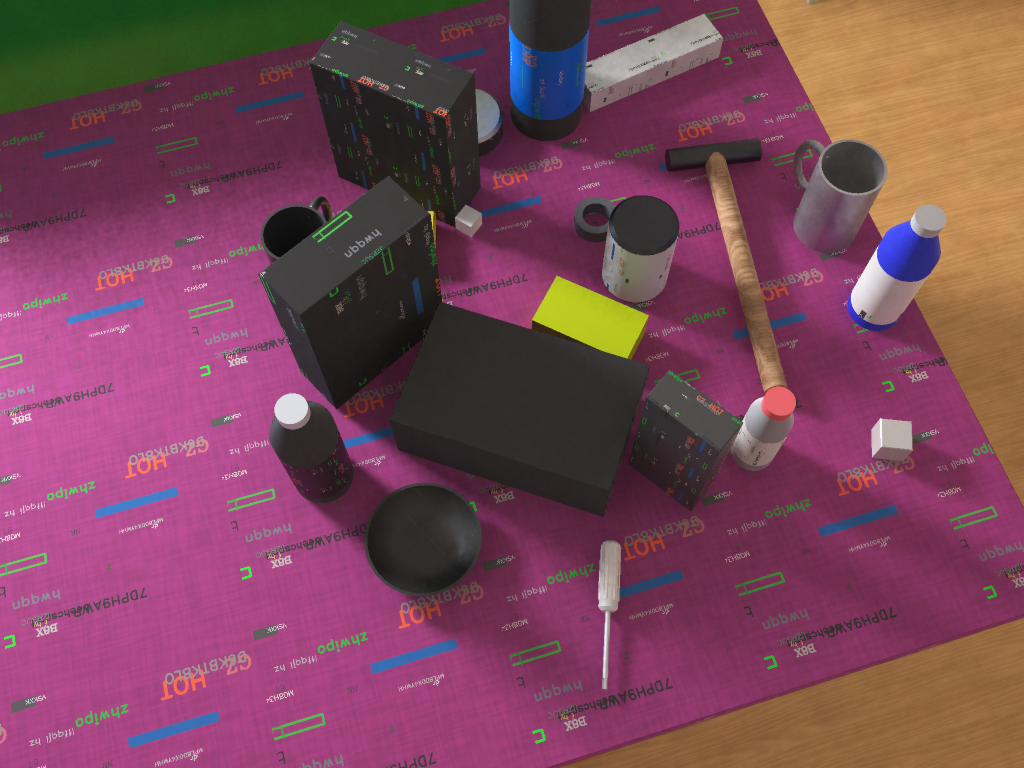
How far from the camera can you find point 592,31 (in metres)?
1.36

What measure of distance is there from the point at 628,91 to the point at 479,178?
0.23 meters

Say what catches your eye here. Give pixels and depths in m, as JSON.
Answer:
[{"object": "block", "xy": [891, 439], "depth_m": 1.093}, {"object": "bottle", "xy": [764, 429], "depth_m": 1.025}]

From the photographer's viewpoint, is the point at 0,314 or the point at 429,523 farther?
the point at 0,314

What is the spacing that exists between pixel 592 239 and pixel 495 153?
0.17 meters

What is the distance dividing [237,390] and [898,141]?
1.79 metres

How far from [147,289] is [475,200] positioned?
39.0 cm

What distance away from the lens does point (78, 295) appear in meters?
1.21

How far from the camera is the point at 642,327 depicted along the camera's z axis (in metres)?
1.14

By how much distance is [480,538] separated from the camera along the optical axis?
3.474ft

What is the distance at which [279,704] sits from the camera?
3.339 feet

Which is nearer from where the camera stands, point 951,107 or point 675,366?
point 675,366

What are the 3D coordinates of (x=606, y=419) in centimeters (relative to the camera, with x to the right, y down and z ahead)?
(9.3, 3.5, 104.7)

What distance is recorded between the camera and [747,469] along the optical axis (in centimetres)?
111.3

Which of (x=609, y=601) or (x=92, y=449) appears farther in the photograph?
(x=92, y=449)

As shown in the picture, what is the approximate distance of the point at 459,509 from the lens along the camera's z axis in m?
1.08

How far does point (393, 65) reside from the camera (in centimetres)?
108.7

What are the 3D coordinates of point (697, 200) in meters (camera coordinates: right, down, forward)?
(0.219, -0.216, 1.254)
